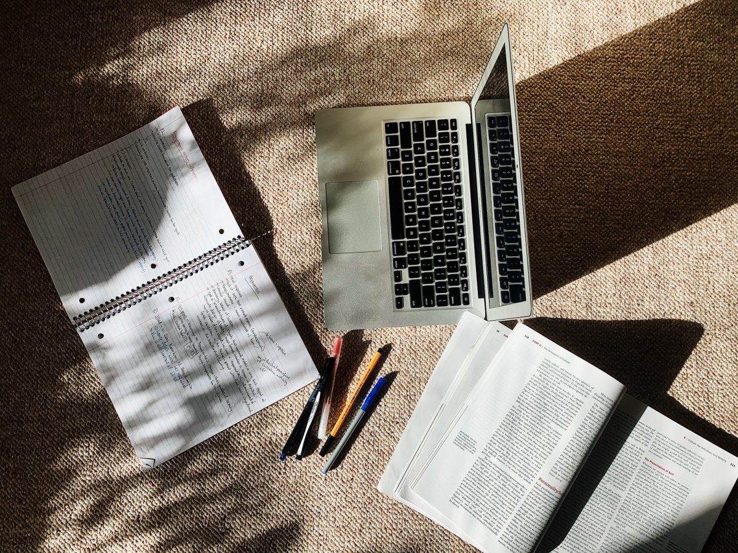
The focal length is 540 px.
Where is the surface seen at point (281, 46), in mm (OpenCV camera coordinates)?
(-145, -385, 911)

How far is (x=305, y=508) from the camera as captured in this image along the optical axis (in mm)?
849

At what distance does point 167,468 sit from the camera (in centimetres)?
85

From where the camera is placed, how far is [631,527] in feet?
2.64

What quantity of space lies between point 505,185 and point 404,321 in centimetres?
25

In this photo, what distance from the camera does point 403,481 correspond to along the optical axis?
0.83 m

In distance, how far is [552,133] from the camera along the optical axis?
2.90ft

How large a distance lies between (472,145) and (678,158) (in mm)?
336

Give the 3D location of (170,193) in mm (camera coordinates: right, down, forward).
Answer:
(-323, -134, 885)

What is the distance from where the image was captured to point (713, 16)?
0.90 meters

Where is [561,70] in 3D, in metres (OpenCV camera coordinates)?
(0.32, -0.34, 0.89)

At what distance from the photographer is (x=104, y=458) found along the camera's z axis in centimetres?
86

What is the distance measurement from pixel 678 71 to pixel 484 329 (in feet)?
1.74

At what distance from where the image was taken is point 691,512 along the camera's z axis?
80 cm

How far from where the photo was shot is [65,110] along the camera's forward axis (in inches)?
35.3

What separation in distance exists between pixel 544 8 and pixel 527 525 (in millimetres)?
816

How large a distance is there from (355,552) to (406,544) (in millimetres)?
81

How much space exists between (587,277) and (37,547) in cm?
97
